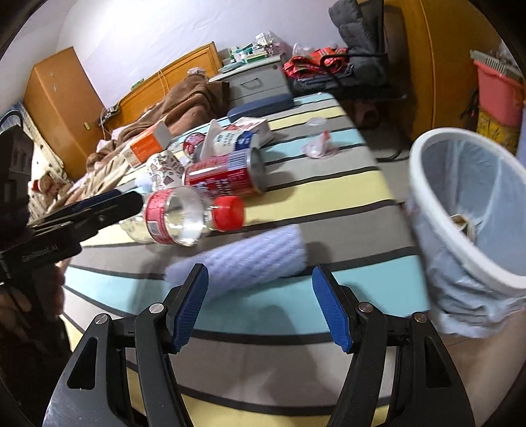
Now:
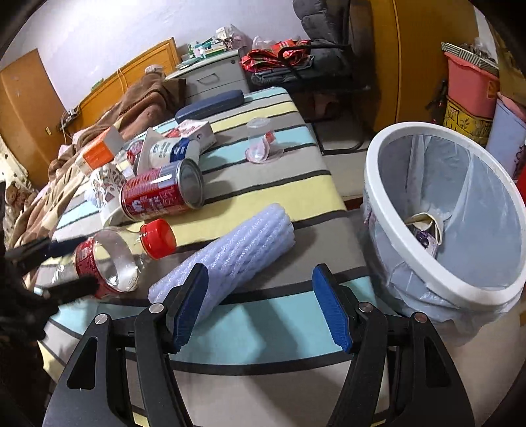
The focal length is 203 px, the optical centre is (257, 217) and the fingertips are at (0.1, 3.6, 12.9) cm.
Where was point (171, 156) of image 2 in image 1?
[236, 145]
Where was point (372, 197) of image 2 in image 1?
[419, 190]
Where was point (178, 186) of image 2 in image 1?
[248, 170]
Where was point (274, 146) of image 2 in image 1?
[329, 145]
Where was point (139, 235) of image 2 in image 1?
[211, 206]
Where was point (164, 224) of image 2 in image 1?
[236, 199]
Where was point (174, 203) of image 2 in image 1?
[242, 186]
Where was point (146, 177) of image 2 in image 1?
[213, 162]
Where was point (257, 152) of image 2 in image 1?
[315, 149]
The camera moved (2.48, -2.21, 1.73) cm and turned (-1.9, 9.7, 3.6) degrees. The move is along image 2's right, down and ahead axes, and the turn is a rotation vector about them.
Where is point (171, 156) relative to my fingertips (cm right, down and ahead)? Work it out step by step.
Match in image 1: (236, 145)
Lens distortion: too large to triangulate
Depth ≈ 20.0 cm
Right of the camera ≈ -9.4 cm
Down from the camera ≈ -6.8 cm
From the fingertips = (right, down, depth) - fingertips = (-9.4, -6.8, 20.0) - (0.1, 3.6, 12.9) = (-9.5, -10.4, 7.1) cm
Between the fingers? no
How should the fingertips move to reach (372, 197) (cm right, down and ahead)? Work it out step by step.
Match in image 1: (419, 190)
Lens distortion: too large to triangulate
Depth ≈ 14.0 cm
Right of the camera ≈ 9.1 cm
Down from the camera ≈ -1.6 cm
From the fingertips = (right, down, depth) - fingertips = (9.1, -1.6, 14.0) - (0.1, 3.6, 12.9) = (9.0, -5.2, 1.1) cm
Between the fingers? no
